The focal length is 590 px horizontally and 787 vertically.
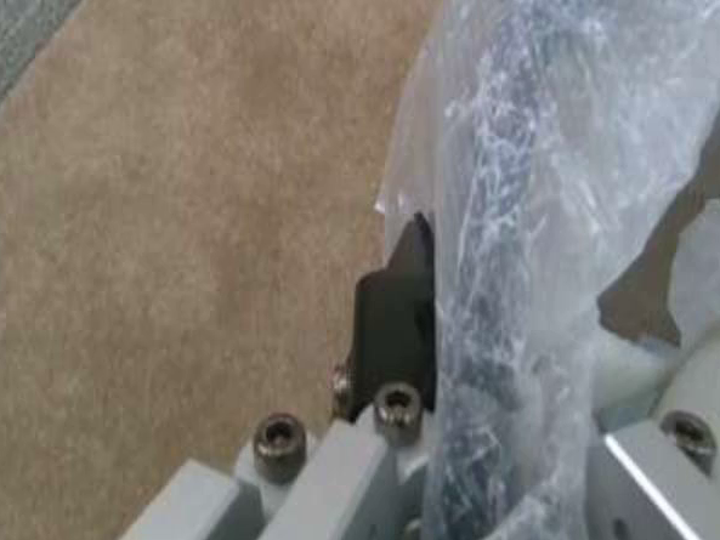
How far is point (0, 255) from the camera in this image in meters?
0.486

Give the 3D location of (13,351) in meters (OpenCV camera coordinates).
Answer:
(-0.255, 0.045, 0.451)

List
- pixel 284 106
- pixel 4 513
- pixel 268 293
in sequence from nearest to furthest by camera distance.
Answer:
pixel 4 513, pixel 268 293, pixel 284 106

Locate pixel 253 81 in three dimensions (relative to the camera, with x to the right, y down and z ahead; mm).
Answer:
(-103, -139, 591)

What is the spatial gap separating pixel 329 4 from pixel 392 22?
7.0 centimetres

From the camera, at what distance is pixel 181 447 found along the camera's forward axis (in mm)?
428

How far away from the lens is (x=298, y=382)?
17.95 inches

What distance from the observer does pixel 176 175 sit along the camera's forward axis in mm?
533

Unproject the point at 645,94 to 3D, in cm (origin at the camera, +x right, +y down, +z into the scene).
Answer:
(4.8, -2.2, 9.8)

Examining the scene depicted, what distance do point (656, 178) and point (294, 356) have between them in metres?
0.385

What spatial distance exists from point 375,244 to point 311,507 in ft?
1.436

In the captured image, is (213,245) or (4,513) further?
(213,245)

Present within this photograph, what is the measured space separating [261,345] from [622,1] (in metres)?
0.396

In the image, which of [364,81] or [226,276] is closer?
[226,276]

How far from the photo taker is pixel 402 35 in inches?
25.17

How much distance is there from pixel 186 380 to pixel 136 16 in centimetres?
32.3

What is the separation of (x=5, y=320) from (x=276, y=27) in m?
0.330

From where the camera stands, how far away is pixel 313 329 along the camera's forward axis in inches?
18.79

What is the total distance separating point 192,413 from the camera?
1.441 feet

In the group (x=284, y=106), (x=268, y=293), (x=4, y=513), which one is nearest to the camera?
(x=4, y=513)

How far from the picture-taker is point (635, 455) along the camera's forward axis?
0.281ft

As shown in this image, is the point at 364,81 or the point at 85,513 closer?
the point at 85,513

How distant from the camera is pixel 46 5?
620 millimetres
